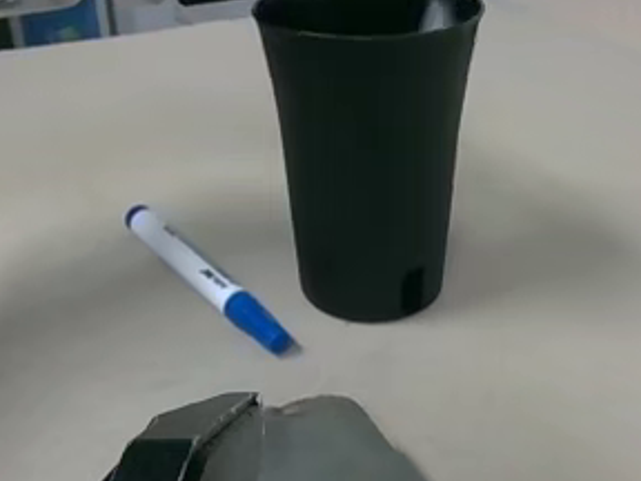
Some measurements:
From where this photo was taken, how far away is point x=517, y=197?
Approx. 16.8 inches
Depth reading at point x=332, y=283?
Approx. 13.2 inches
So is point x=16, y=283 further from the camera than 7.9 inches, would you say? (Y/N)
Y
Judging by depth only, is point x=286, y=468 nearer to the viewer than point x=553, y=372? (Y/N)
Y
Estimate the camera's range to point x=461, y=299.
Approx. 13.7 inches
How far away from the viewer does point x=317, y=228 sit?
Approx. 12.8 inches
